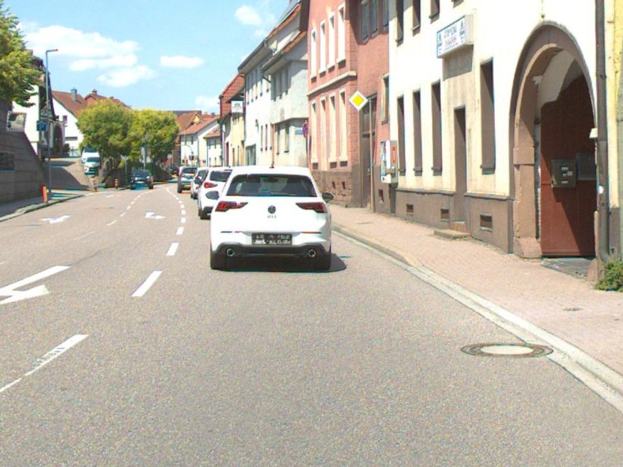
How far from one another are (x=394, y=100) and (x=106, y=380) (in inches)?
838

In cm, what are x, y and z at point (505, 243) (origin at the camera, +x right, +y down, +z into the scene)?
(310, 16, 1827)

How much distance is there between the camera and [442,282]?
1492 cm

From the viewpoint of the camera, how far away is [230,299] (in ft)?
42.5

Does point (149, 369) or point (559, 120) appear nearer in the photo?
point (149, 369)

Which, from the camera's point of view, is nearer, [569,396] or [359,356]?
[569,396]

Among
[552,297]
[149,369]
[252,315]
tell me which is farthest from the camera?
[552,297]

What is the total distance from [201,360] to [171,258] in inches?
383

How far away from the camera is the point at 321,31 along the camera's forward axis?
42.4 metres

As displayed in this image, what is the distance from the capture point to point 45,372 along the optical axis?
8.43m

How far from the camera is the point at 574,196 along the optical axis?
17.6 m

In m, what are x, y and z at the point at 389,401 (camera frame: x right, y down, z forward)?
(0.50, 1.02, 7.43)

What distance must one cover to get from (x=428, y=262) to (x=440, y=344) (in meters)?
7.75

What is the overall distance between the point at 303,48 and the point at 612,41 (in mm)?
37808

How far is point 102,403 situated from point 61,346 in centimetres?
251

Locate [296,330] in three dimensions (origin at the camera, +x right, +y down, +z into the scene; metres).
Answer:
(-0.13, 0.84, 10.55)

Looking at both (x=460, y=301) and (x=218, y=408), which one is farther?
(x=460, y=301)

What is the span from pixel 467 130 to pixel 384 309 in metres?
10.2

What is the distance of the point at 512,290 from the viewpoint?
1361cm

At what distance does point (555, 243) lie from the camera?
17.6 m

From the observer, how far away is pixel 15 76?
59585 mm

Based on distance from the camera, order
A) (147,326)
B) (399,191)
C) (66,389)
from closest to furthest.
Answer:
(66,389)
(147,326)
(399,191)

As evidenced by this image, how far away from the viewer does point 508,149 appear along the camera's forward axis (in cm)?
1820
